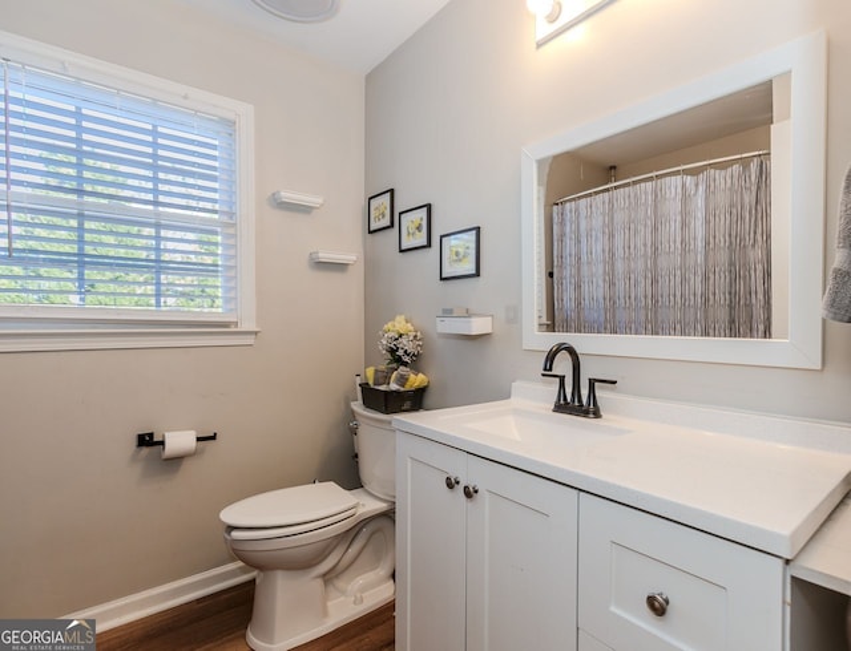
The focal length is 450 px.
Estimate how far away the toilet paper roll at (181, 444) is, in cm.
185.0
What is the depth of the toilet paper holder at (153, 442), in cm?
184.1
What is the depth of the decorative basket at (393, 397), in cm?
195.0
